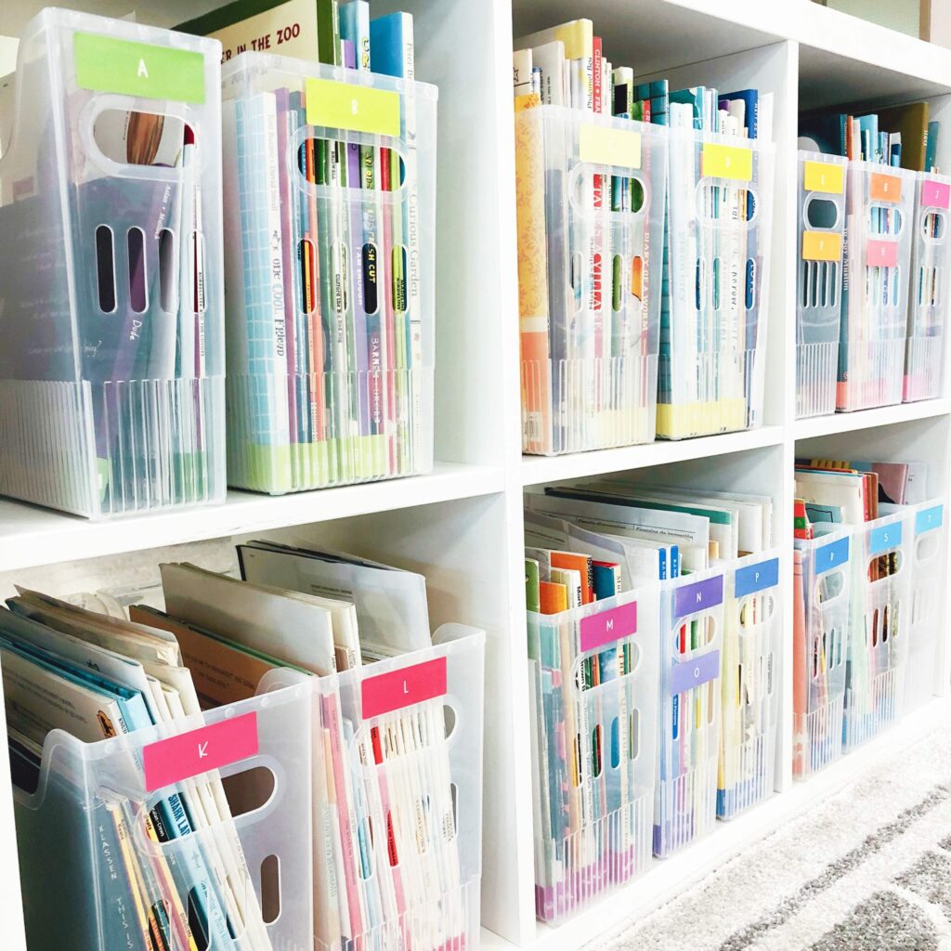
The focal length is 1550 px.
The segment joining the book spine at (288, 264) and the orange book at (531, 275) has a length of 23.1 centimetres.
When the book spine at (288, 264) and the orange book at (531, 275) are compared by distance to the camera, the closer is the book spine.
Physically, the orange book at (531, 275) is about 27.3 centimetres in length.
